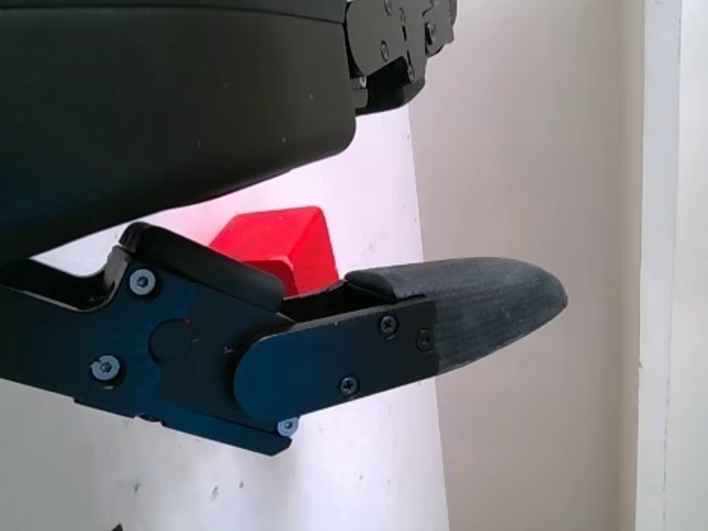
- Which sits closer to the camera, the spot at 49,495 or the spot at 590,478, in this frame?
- the spot at 49,495
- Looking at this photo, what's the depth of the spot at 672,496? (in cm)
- 68 cm
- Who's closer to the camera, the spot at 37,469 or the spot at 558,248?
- the spot at 37,469
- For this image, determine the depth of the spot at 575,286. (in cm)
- 59 cm
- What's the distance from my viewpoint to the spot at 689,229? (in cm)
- 59 cm
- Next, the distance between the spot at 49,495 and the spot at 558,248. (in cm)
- 51 cm
